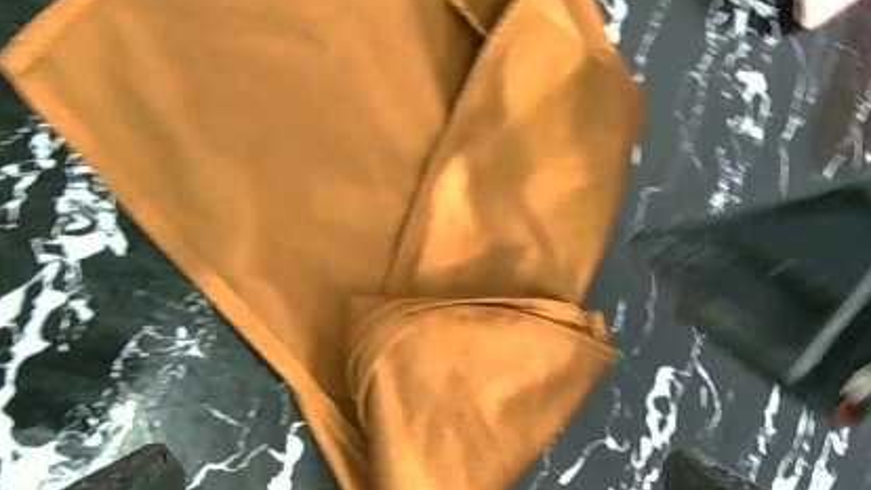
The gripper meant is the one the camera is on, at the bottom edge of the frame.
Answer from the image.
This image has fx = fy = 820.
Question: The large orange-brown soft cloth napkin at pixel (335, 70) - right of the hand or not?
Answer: no

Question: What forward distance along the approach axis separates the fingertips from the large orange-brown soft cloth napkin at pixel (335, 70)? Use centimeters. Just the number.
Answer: 21.9

